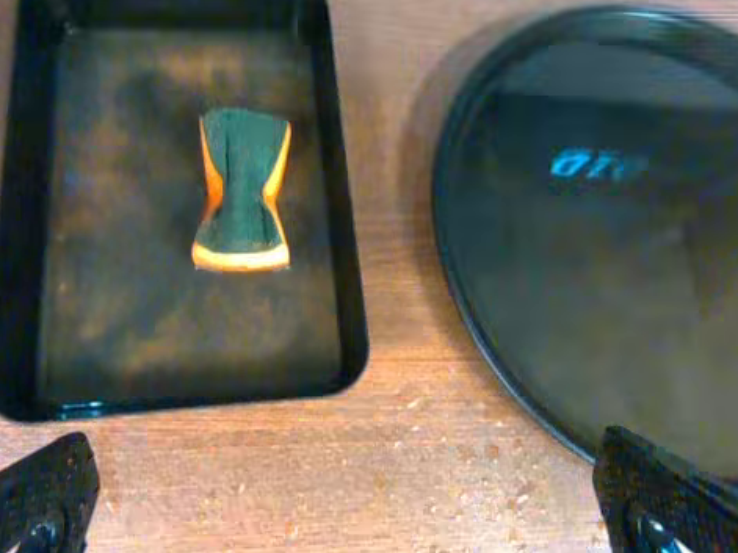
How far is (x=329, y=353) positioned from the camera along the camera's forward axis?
11.85 inches

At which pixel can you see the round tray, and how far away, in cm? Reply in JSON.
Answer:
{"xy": [630, 293], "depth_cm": 35.0}

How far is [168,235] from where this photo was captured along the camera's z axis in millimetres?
304

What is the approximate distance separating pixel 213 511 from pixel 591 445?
0.721 ft

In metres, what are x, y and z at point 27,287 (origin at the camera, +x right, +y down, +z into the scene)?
(-0.188, 0.006, 0.271)

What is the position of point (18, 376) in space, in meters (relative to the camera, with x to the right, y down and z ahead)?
(-0.182, 0.052, 0.254)

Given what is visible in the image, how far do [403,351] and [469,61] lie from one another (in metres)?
0.229

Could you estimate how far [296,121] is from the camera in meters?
0.344

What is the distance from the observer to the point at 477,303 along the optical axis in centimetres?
32.5

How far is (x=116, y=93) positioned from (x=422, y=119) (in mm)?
207

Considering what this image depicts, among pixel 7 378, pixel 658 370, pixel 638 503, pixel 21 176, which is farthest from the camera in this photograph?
pixel 658 370

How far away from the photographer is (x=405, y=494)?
28.6 centimetres

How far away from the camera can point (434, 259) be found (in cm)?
33.4

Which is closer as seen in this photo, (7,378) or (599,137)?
(7,378)

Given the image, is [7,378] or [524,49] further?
[524,49]

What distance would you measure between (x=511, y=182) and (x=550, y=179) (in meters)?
0.031

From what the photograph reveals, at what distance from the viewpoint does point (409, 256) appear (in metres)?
0.331

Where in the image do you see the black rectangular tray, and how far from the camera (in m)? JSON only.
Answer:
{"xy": [11, 309], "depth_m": 0.256}

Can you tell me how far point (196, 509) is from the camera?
0.264m
